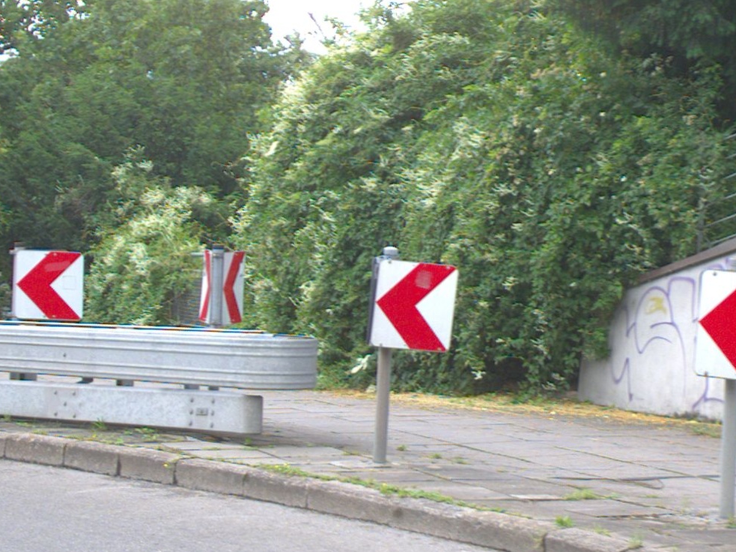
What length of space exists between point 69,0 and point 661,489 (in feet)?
111

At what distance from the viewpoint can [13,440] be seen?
55.9 feet

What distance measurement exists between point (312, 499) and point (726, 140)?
7016mm

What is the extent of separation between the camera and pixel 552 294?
20817 mm

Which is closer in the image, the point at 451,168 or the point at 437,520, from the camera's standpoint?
the point at 437,520

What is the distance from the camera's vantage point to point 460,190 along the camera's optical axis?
21546 millimetres

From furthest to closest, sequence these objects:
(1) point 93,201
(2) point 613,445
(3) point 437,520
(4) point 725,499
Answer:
1. (1) point 93,201
2. (2) point 613,445
3. (4) point 725,499
4. (3) point 437,520

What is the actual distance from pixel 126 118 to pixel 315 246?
13583 mm

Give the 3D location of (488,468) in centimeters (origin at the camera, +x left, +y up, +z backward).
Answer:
(-71, -112, -1507)

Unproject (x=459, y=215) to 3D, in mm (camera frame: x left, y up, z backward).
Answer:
(-766, 503, -21527)

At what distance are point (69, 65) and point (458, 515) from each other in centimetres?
3481

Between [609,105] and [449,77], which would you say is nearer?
[609,105]

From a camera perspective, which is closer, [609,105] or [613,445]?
[613,445]

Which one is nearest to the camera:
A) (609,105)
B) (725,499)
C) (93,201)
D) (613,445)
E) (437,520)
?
(437,520)

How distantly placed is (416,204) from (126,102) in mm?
15947

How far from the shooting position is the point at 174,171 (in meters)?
36.9

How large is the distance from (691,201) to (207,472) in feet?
20.4

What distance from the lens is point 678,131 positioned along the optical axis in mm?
20191

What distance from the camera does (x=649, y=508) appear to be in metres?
12.9

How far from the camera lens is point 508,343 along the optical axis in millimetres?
21967

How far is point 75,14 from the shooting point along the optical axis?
4636 cm

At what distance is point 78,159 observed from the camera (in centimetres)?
3699

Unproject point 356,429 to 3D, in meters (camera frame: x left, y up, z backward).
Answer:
(0.08, -1.06, -17.75)
